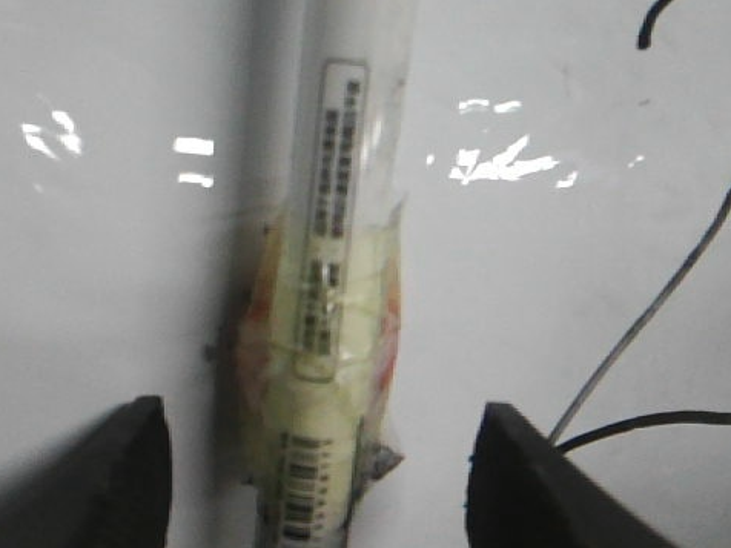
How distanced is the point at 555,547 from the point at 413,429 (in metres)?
0.060

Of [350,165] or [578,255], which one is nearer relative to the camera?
[350,165]

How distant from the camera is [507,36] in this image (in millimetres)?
131

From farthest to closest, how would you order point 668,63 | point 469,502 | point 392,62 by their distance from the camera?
point 668,63, point 469,502, point 392,62

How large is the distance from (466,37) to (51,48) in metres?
0.066

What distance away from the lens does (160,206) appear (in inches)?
4.37

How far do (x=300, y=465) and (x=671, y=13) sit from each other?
10.9cm

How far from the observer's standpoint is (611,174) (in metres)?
0.151

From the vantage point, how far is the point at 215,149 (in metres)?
0.112

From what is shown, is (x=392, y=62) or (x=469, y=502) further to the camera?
(x=469, y=502)

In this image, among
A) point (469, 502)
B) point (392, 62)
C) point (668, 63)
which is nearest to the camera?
point (392, 62)

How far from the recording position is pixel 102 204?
107 mm

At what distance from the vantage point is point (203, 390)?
4.82 inches

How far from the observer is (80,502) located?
0.265 ft

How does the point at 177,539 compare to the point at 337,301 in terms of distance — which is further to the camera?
the point at 177,539

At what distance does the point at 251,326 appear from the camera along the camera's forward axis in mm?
112

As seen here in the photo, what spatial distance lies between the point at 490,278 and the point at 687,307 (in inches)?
2.18

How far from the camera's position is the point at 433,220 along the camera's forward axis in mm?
134

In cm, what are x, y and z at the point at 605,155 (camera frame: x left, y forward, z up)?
(-4.6, 14.9, 2.3)

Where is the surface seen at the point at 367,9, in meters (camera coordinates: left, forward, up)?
(0.000, 0.094, 0.033)

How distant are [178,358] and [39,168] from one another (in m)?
0.036

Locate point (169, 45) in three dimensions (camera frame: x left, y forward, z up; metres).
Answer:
(0.028, 0.105, 0.033)
